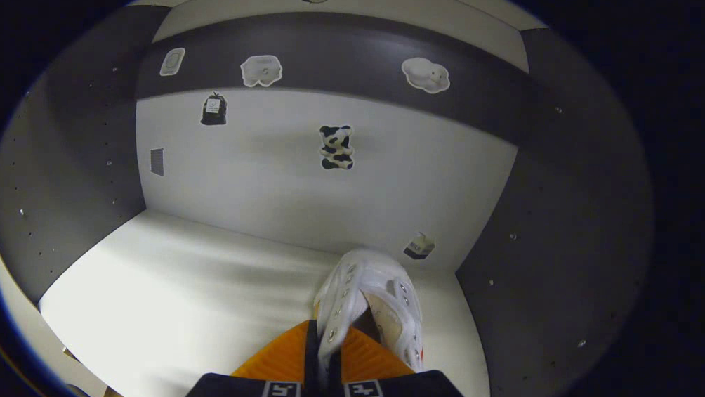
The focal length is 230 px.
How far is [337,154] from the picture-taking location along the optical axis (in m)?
0.22

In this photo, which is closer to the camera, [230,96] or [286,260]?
[230,96]

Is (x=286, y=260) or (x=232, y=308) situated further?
(x=286, y=260)

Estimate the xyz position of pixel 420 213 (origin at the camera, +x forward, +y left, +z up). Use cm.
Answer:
(24.4, -7.8, -1.7)

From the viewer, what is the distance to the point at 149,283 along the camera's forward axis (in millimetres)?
141

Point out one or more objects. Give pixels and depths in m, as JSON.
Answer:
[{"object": "shelf", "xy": [185, 292], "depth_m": 0.154}, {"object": "spotted bear sticker", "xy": [335, 148], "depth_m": 0.217}, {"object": "back panel", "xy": [291, 173], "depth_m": 0.228}]

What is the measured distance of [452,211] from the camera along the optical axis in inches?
9.49

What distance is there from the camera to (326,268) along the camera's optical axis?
24.6cm

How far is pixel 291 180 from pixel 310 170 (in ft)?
0.08

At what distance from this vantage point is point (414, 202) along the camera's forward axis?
0.24 meters

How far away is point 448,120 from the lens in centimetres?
19.9

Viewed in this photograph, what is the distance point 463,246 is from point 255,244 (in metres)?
0.27

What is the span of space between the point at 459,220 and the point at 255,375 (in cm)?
25.7

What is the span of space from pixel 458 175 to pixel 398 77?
0.13 meters

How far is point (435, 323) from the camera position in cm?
19.2

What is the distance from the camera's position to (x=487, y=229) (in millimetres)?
238

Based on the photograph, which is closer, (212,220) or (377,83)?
(377,83)

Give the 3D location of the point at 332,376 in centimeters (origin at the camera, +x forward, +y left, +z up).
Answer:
(6.6, 0.5, -8.5)
